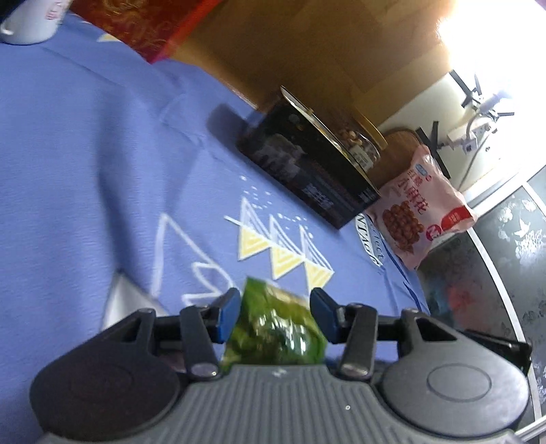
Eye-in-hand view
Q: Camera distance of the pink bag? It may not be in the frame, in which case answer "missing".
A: Around 53 centimeters
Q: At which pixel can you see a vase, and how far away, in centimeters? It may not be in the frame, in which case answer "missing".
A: missing
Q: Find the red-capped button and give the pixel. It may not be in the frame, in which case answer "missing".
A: missing
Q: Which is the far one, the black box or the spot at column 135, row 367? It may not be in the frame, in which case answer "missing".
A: The black box
